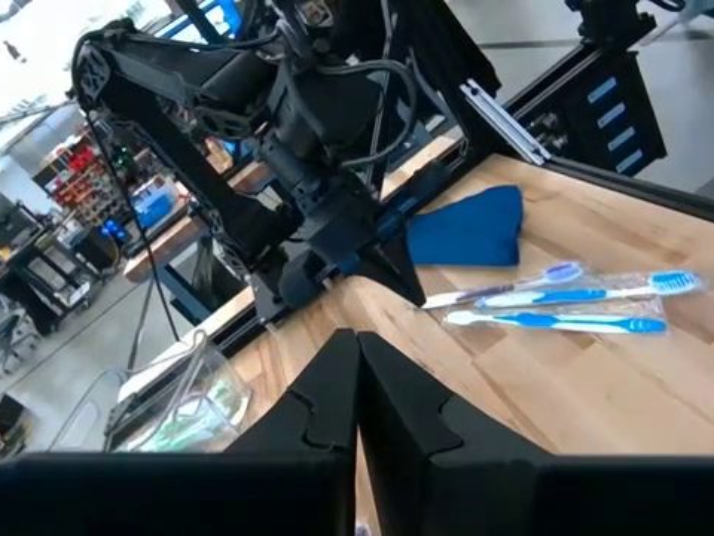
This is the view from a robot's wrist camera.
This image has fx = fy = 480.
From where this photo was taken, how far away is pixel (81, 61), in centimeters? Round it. 51
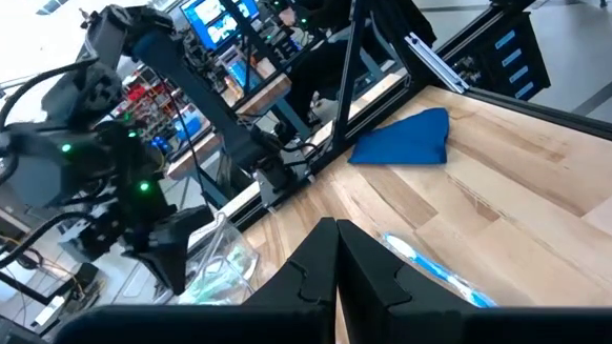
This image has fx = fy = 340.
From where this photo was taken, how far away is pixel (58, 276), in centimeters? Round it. 381
